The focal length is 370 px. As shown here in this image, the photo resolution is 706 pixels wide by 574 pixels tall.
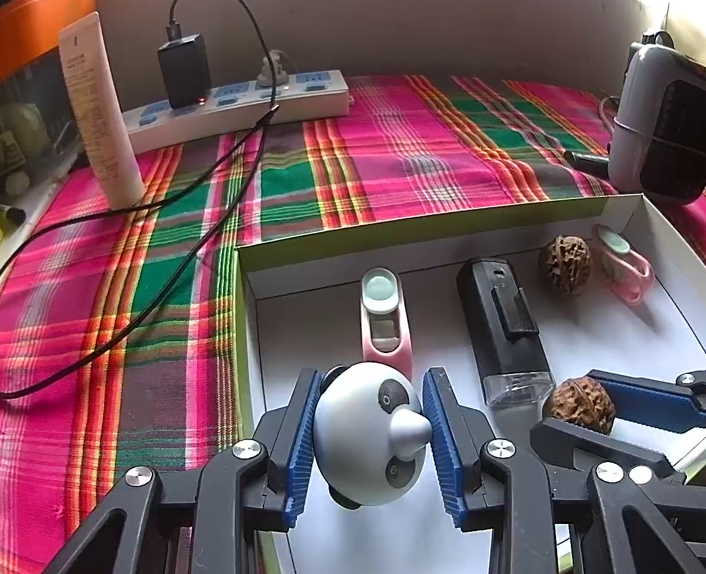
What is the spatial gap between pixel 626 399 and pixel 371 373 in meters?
0.102

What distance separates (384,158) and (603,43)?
54.1 cm

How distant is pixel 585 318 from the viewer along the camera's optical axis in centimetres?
15.9

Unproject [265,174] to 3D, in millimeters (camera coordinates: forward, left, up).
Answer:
(247, 62, 80)

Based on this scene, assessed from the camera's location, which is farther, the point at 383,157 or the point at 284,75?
the point at 284,75

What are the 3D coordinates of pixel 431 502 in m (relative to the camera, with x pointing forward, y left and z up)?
(0.112, -0.027, -0.077)

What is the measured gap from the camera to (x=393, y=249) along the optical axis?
0.166 meters

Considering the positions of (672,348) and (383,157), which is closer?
(672,348)

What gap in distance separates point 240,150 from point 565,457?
295mm

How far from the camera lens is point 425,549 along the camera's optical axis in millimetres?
101

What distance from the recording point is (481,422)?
89 mm

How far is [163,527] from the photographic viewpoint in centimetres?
6.0

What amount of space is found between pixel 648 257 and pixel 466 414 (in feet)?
0.614

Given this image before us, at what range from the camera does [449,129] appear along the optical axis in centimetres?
29.5

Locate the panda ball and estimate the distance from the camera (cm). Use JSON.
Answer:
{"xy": [366, 435], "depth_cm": 9.5}

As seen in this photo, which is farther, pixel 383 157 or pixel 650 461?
pixel 383 157

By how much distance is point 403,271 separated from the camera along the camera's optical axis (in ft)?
0.580

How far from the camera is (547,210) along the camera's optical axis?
170 mm
